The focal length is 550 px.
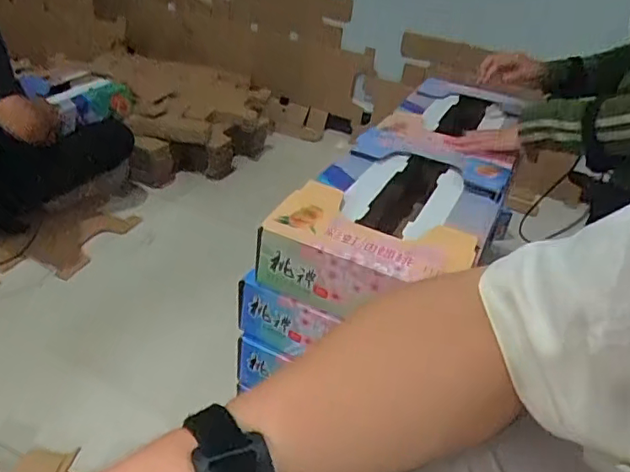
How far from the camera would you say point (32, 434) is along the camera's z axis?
0.984 meters

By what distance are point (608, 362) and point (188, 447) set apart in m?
0.204

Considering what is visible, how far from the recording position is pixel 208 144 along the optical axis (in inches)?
80.33

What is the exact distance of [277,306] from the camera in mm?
751

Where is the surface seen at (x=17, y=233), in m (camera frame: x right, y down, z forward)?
(-0.828, -0.008, 1.535)

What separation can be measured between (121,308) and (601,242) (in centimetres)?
136.7

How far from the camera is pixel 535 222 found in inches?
90.84

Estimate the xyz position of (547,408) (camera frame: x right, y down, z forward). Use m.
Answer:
(0.130, 0.097, 0.310)

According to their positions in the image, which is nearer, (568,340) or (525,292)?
(568,340)

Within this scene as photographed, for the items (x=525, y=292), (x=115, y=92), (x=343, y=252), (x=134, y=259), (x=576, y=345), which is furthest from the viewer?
(x=115, y=92)

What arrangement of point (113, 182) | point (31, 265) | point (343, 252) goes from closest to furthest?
point (343, 252) < point (31, 265) < point (113, 182)

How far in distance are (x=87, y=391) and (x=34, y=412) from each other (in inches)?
3.80

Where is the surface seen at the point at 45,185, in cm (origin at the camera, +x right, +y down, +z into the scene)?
(-76.5, -14.5, 156.9)

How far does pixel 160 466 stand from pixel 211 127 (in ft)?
6.092

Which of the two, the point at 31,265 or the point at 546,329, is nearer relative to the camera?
the point at 546,329

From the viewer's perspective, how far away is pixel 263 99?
107.72 inches

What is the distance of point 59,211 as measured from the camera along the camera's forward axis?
160.0 centimetres

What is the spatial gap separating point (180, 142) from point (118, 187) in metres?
0.357

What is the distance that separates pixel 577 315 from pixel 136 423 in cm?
95.3

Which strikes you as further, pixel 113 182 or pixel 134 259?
pixel 113 182

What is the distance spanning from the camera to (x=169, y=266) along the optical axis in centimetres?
158.2

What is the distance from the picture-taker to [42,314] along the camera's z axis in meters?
1.379

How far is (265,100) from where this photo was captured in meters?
2.724
